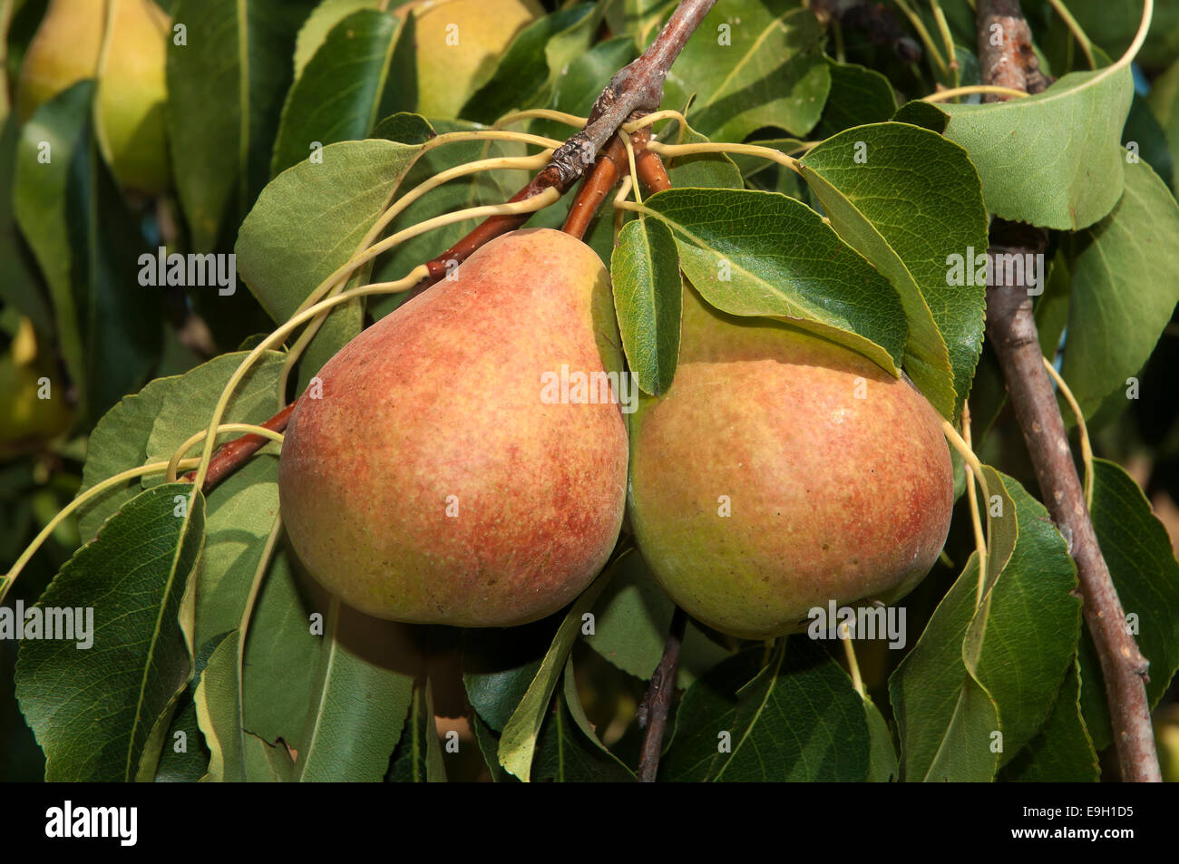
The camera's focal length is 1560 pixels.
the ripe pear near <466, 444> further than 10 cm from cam yep
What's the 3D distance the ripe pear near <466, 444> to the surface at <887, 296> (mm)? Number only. 95
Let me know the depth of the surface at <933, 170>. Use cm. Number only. 34.5
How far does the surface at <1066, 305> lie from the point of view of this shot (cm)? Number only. 44.6
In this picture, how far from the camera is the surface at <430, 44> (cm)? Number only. 47.2
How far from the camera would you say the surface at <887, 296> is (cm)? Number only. 33.4
